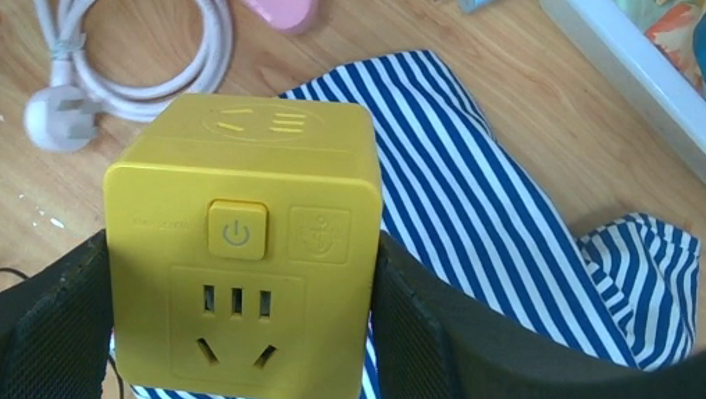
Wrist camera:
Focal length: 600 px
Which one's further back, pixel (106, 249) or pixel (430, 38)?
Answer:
pixel (430, 38)
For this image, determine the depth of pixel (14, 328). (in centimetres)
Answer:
8.1
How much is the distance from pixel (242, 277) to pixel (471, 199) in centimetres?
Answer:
21.1
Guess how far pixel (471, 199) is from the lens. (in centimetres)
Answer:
31.6
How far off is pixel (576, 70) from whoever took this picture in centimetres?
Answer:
36.0
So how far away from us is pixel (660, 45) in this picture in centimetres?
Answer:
32.0
